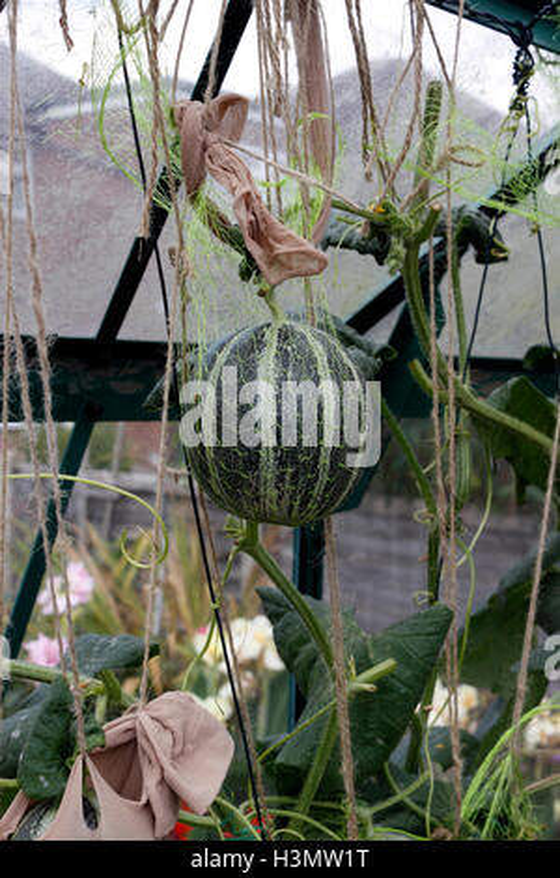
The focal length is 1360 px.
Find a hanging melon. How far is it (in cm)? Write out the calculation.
Position in the image: (275, 423)
Opposite edges: (269, 522), (282, 318)
Size in pixels = sqrt((282 - 269)**2 + (522 - 318)**2) = 204 px
True size ~ 13.5 cm
Depth = focal length * true size / size in pixels = 1360 * 13.5 / 204 = 90.0 cm
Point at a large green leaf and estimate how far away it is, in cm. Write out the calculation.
Position in the image: (364, 707)
Opposite edges: (277, 781), (435, 606)
Size in pixels = sqrt((435 - 277)**2 + (781 - 606)**2) = 236 px
True size ~ 18.9 cm
Depth = focal length * true size / size in pixels = 1360 * 18.9 / 236 = 108.9 cm
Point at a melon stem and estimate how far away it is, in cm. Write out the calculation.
Position in the image: (286, 589)
Opposite edges: (245, 529), (333, 662)
Size in pixels = sqrt((333 - 245)**2 + (662 - 529)**2) = 159 px
True size ~ 13.1 cm
Depth = focal length * true size / size in pixels = 1360 * 13.1 / 159 = 112.1 cm
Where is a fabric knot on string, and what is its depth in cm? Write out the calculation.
Position in the image: (241, 185)
Opposite edges: (187, 101), (295, 275)
Size in pixels = sqrt((295 - 187)**2 + (275 - 101)**2) = 205 px
True size ~ 13.3 cm
Depth = focal length * true size / size in pixels = 1360 * 13.3 / 205 = 88.2 cm
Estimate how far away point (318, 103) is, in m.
0.96
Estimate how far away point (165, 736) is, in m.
0.88
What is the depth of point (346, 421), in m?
0.90
